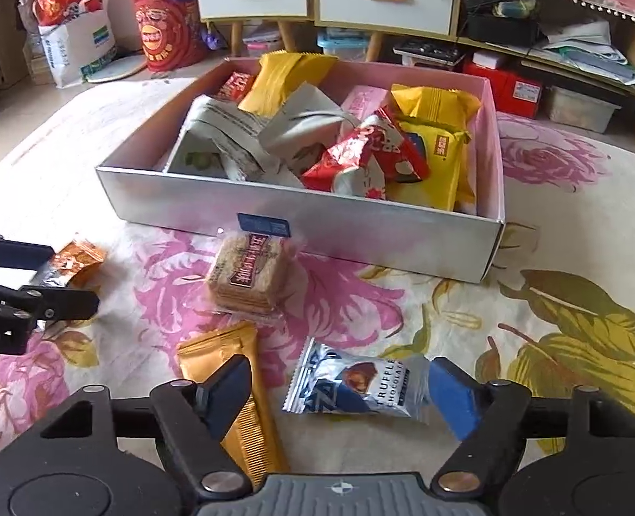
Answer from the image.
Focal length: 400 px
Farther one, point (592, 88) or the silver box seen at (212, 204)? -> point (592, 88)
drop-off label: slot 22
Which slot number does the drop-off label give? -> The drop-off label says slot 22.
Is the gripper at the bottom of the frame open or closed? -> Open
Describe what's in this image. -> A gripper faces a floral tablecloth with a few individually wrapped snacks on it and an open box of more packets behind them, with another gripper partly visible at the left edge.
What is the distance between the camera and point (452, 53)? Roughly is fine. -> ~96 cm
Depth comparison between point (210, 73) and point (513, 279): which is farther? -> point (210, 73)
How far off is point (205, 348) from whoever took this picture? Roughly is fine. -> ~19 cm
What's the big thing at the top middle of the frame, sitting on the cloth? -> Open box of wrapped snacks
